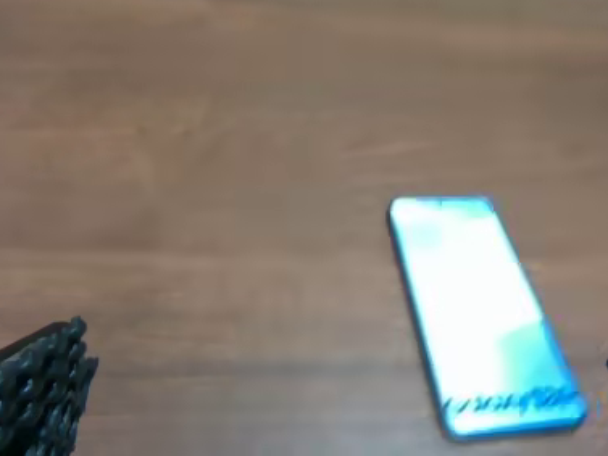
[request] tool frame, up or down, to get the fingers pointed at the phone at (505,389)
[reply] down
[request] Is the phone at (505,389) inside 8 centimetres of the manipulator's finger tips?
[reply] no
